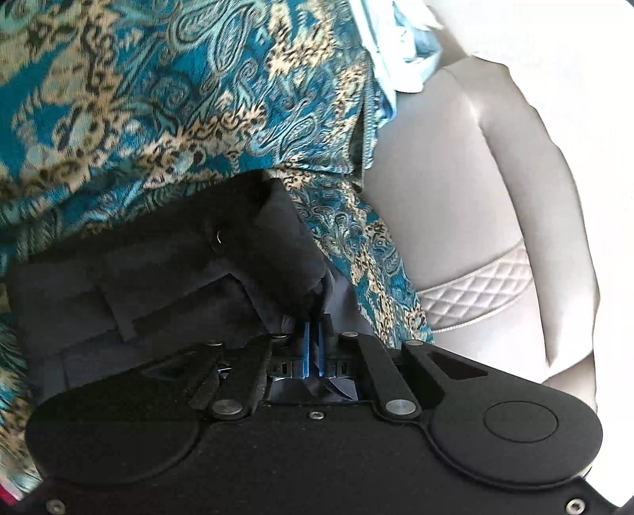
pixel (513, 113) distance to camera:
0.373 meters
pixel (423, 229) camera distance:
0.436 meters
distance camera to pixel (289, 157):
0.281 meters
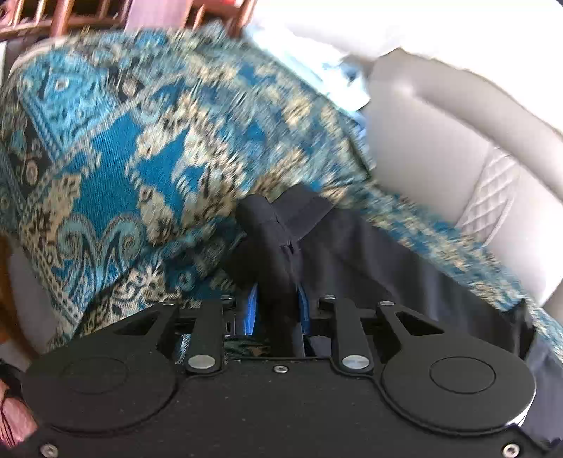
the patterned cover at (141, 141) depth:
0.160 meters
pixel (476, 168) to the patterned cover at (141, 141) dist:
0.559 meters
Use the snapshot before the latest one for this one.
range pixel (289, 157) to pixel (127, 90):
0.181 meters
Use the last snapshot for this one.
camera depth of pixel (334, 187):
0.412 meters
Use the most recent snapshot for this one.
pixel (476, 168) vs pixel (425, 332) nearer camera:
Pixel (425, 332)
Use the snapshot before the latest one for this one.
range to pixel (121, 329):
0.119 meters
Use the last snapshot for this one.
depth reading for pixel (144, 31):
0.191 meters
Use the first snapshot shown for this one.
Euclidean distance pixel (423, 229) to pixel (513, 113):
0.265 meters
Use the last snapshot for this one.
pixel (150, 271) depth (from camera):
0.159 meters
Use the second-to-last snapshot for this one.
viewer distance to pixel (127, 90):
0.116 meters
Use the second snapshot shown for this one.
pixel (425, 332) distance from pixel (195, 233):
0.166 meters
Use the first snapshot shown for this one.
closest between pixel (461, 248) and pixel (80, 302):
Pixel (80, 302)
